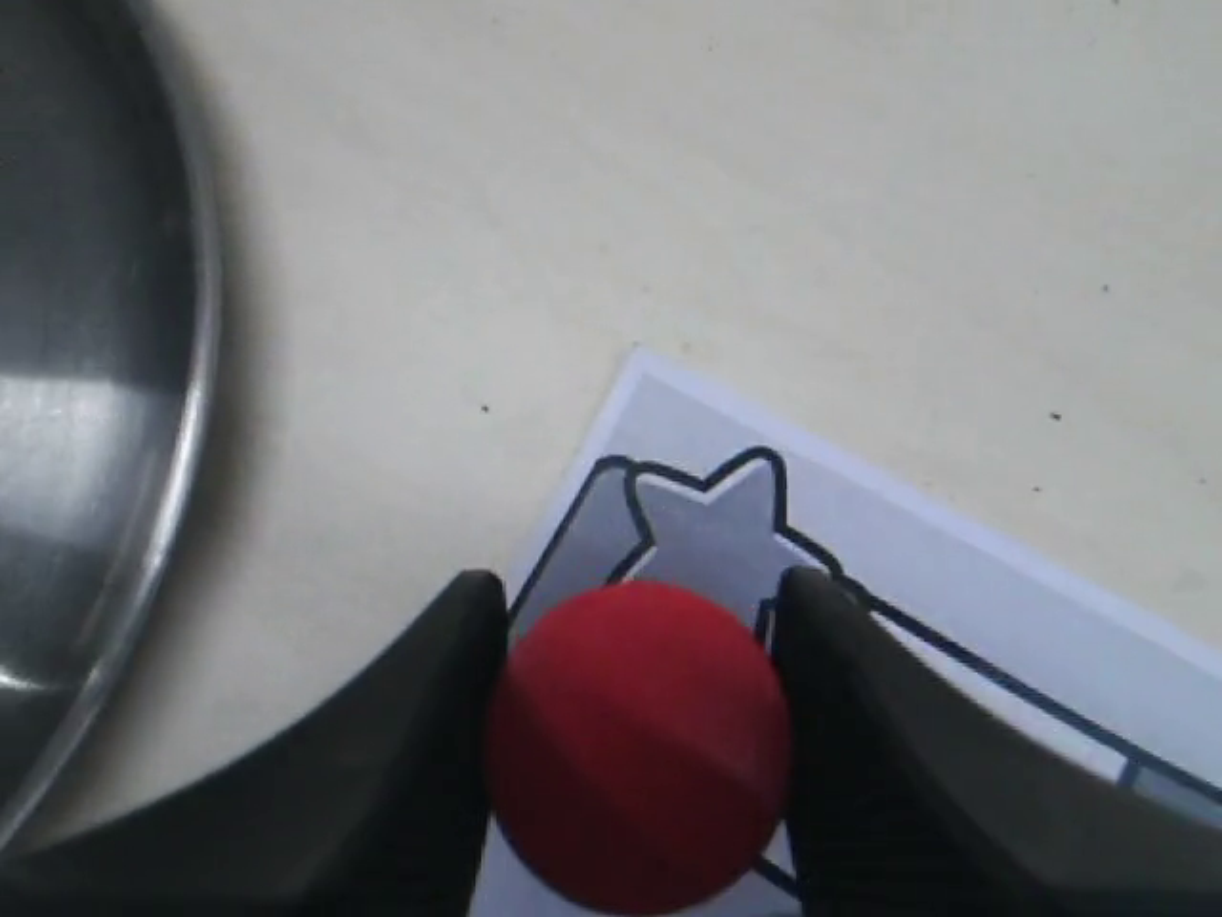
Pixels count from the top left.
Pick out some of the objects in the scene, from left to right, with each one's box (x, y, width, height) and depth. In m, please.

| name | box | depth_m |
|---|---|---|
| dark metal pan | [0, 0, 220, 846] | 0.178 |
| white paper card | [472, 352, 750, 565] | 0.167 |

